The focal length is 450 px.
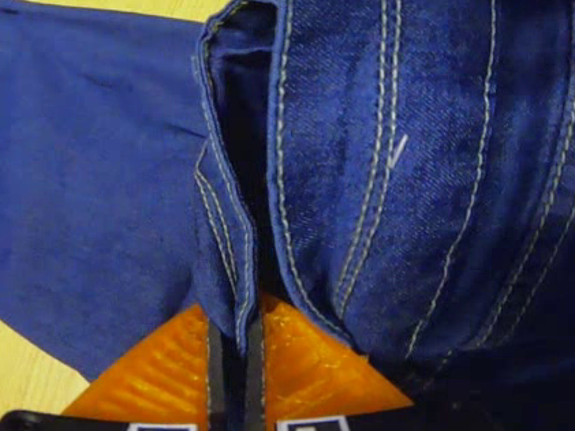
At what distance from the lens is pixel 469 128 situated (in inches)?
4.34

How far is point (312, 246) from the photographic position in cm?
12.6

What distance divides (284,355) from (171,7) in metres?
0.275

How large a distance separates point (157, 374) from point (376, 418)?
0.054 meters

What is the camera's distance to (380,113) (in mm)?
110

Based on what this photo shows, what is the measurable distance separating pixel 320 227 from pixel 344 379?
49 mm

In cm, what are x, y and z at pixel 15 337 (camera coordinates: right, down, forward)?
(-15.0, 9.1, 21.0)

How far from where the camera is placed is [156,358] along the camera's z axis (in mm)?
109

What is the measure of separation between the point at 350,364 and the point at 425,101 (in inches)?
3.16

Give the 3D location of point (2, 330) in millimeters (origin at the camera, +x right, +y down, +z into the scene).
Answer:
(-162, 90, 213)

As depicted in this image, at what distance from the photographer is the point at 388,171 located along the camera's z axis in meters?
0.114

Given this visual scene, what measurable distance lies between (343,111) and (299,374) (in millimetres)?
79

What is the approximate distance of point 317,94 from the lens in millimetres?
111

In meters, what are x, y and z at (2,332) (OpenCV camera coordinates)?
(-0.162, 0.091, 0.213)

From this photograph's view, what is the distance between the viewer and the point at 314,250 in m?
0.126

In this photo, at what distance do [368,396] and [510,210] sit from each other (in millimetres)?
73

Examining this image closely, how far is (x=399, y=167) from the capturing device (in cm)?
11.3

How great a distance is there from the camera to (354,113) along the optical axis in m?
0.112
